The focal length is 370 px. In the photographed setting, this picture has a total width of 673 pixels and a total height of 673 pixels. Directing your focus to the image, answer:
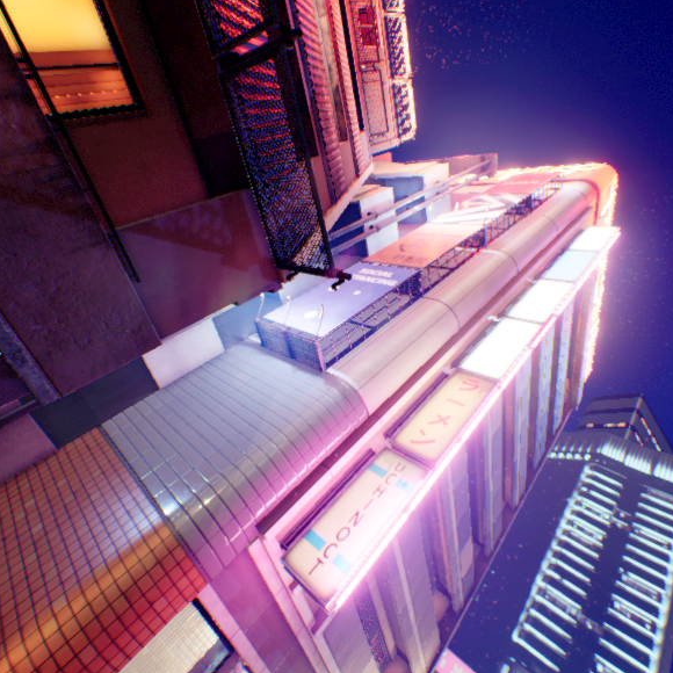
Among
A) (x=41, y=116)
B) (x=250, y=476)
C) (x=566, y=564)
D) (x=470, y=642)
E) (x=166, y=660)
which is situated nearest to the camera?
(x=41, y=116)

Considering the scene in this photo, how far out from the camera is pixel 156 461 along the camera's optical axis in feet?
26.7

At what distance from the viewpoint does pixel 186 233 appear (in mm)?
4419

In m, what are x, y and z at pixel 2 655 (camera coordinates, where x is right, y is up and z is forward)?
(-4.61, -4.40, 5.51)

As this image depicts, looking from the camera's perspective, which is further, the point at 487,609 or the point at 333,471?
the point at 487,609

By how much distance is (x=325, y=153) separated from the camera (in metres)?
8.05

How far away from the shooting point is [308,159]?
12.7 feet

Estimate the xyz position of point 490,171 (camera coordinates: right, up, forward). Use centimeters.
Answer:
(865, 930, 2017)

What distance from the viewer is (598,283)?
2454 cm

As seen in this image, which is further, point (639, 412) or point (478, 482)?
point (639, 412)

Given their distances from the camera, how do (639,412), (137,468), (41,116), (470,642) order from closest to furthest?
(41,116) → (137,468) → (470,642) → (639,412)

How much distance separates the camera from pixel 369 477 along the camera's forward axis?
8.66 metres

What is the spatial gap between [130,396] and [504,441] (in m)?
17.2

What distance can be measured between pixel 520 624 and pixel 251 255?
61345 millimetres

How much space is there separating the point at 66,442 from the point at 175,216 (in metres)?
7.99

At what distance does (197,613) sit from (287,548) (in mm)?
12596

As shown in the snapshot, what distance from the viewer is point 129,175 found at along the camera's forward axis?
16.1 ft

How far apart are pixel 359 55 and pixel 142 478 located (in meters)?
14.9

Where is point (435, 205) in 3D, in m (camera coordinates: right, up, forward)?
(4.92, 6.47, 17.93)

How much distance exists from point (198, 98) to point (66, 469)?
8.24 metres

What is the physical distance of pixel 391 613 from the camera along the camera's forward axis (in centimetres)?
1464

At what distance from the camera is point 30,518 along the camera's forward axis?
7558mm

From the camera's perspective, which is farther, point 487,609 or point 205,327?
point 487,609
